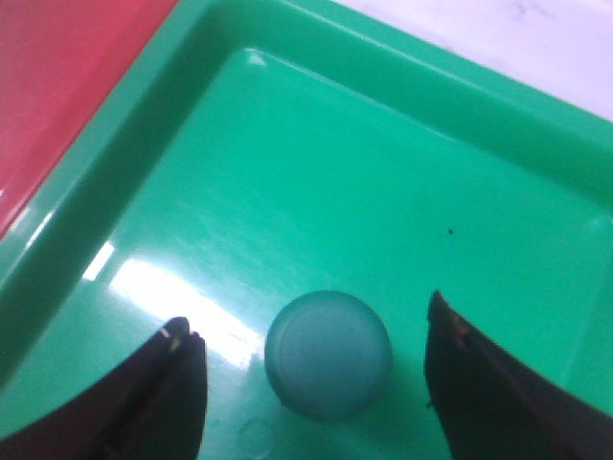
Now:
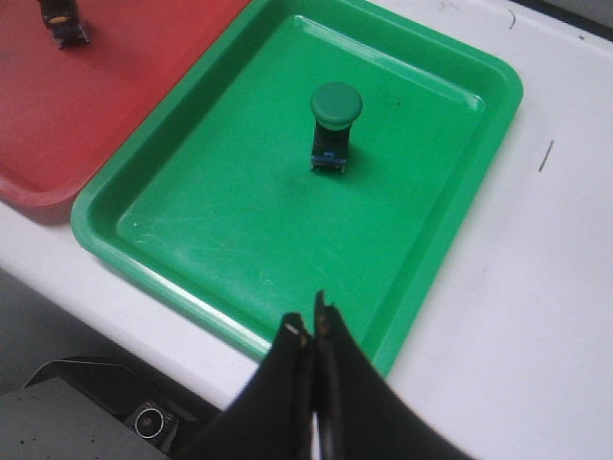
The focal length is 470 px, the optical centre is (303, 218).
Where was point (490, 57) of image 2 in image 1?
out of view
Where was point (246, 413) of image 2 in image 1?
on the gripper
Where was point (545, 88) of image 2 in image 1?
out of view
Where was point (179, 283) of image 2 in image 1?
out of view
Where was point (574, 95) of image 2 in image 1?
out of view
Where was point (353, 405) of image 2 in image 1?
on the gripper
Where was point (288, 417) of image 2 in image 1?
on the gripper
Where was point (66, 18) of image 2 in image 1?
out of view
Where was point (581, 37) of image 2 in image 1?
out of view
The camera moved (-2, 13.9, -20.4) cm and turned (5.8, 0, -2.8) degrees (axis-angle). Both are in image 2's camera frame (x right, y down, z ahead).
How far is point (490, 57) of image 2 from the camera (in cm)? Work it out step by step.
Same point in image 1: out of view, so can't triangulate
Estimated depth ≈ 42.4 cm
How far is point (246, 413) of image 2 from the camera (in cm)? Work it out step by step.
Same point in image 1: it moves with the camera, so can't triangulate
Estimated depth ≈ 7.2 cm
